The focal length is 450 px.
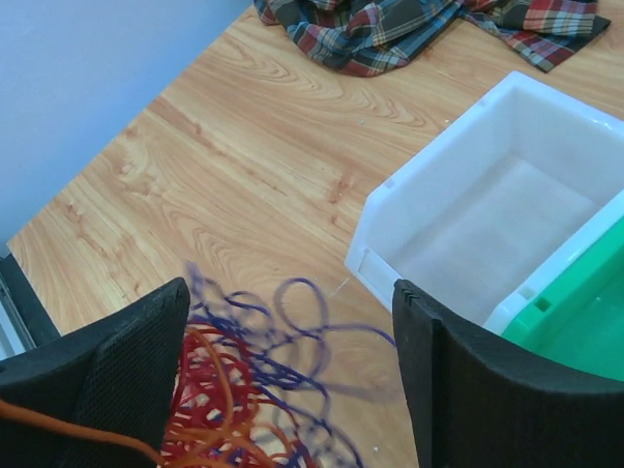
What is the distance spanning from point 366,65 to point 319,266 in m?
0.225

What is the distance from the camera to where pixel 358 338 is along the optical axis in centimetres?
34.2

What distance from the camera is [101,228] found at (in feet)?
1.639

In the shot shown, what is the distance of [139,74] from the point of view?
0.600 m

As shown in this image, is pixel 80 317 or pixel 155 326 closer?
pixel 155 326

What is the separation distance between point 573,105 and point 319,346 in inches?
9.65

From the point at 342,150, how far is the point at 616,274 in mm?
249

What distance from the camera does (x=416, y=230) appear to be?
36.0 cm

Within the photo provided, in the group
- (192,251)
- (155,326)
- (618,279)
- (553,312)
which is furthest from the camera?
(192,251)

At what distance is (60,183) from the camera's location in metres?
0.601

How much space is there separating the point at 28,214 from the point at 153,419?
593 millimetres

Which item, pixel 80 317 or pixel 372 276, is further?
pixel 80 317

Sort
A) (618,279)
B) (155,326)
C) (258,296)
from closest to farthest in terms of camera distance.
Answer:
(155,326) → (618,279) → (258,296)

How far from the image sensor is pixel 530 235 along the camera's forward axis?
0.333 meters

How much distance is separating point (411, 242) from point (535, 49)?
0.224 m

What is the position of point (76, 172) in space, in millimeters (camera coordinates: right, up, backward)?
(-325, 85, -607)

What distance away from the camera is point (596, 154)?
293 millimetres

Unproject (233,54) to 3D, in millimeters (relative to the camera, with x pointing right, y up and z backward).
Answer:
(-102, 233, -574)

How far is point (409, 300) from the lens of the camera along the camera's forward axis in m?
0.128

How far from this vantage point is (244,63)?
55.6cm

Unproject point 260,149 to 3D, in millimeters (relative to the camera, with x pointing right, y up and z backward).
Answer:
(-55, 90, -475)

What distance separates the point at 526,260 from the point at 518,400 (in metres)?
0.293
